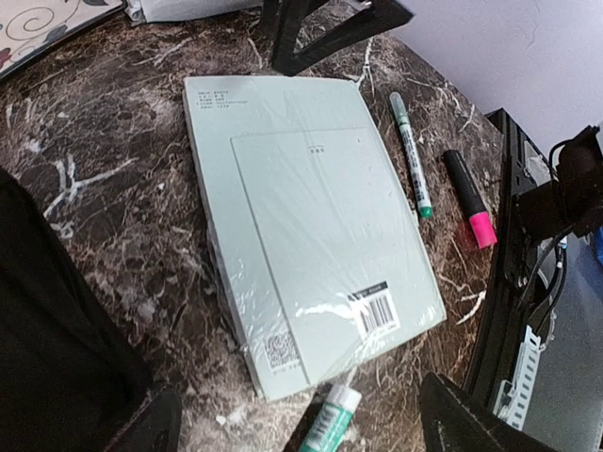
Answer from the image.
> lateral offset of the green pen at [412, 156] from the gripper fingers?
right: 10.5 cm
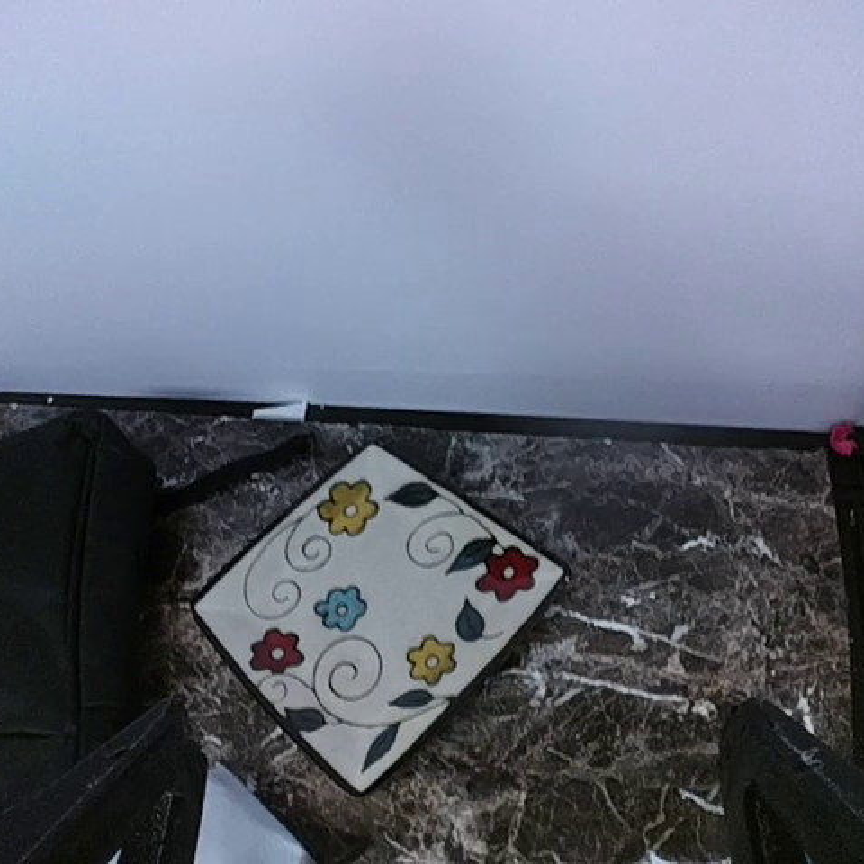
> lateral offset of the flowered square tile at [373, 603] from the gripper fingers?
left: 6.4 cm
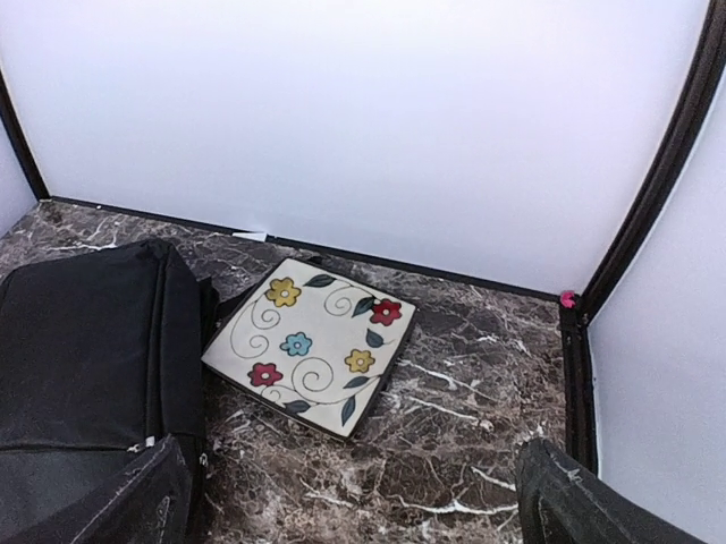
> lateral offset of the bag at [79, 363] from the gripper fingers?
left: 28.6 cm
